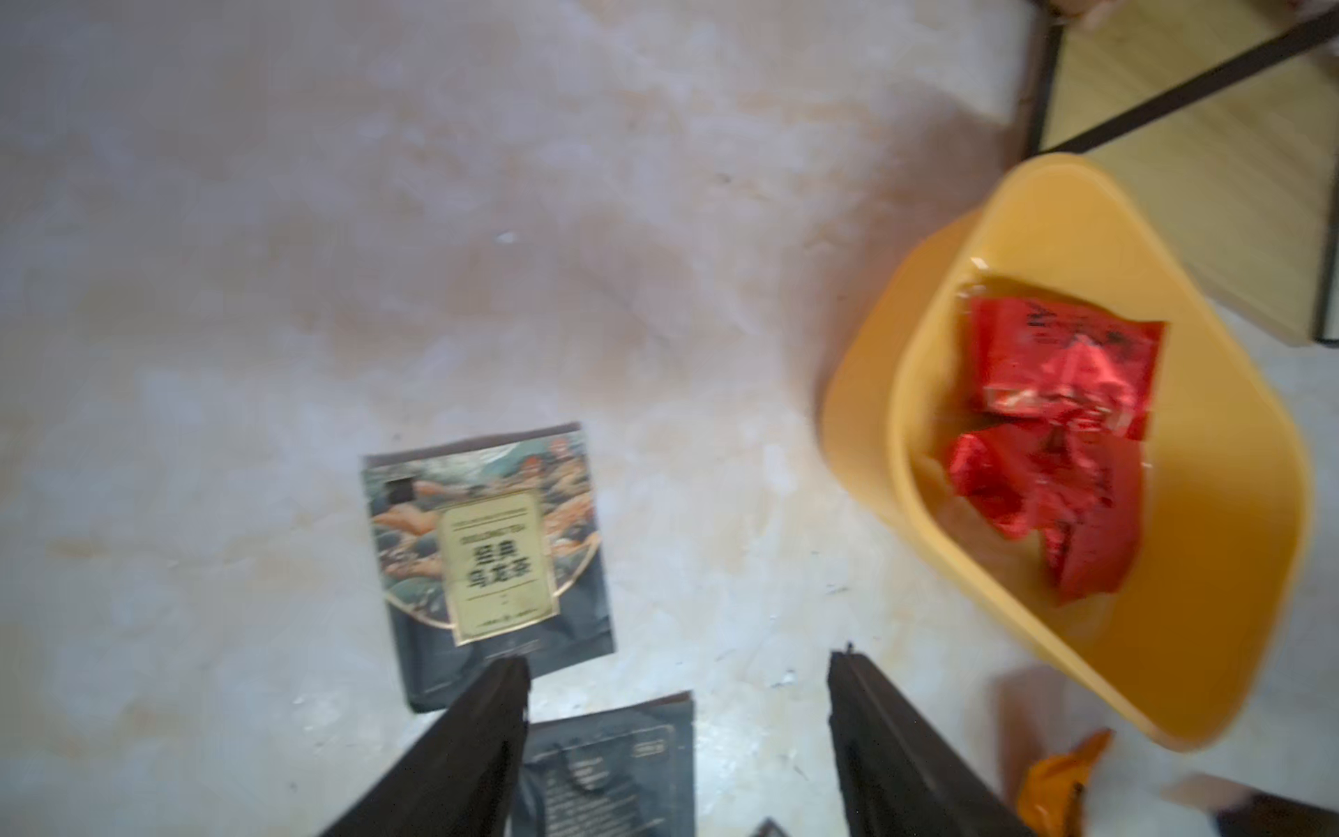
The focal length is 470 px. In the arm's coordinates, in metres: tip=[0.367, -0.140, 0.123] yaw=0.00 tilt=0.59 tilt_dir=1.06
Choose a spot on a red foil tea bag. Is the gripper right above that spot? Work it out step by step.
Red foil tea bag: at (1067, 361)
Spot straight below the gripper: (595, 552)
Offset right in the picture: about 0.222 m
Offset up in the picture: about 0.077 m
Picture right, in the arm's axes = (cos(yaw), sin(yaw)) = (cos(0.00), sin(0.00)) = (1.000, 0.000)
Picture up, in the arm's axes = (-sin(yaw), cos(yaw)) = (0.000, 1.000)
Move = offset right * picture right + offset up * picture up = 0.222 * (1.000, 0.000) + 0.077 * (0.000, 1.000) = (0.222, 0.077) m
Goal = tip + move = (0.367, -0.140) + (0.222, 0.077) = (0.589, -0.063) m
Distance to move = sqrt(0.222^2 + 0.077^2) = 0.235 m
Lined up (within 0.02 m)? 0.235 >= 0.02, so no
